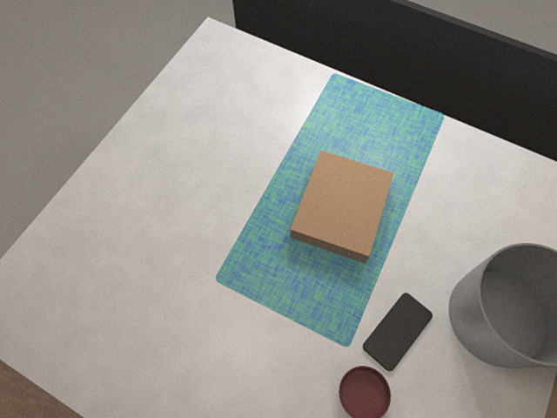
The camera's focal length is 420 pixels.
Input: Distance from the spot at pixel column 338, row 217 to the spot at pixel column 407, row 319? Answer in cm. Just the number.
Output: 25.0
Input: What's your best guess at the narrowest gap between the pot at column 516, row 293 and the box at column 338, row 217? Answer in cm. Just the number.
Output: 18.4
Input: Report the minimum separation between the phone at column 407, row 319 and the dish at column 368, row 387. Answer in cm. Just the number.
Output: 1.8
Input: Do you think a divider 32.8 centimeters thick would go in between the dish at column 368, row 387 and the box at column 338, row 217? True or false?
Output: false
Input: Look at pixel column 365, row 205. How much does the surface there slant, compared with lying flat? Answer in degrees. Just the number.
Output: 0
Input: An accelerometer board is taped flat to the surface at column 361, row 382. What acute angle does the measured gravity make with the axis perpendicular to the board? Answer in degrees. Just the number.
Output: 0
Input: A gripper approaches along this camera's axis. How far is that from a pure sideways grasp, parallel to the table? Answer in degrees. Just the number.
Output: 66
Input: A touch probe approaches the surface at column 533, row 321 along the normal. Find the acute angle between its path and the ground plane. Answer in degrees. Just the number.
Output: 90
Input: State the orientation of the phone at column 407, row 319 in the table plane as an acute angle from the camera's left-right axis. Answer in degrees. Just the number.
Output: 48
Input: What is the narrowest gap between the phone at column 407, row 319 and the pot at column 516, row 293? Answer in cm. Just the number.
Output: 3.5
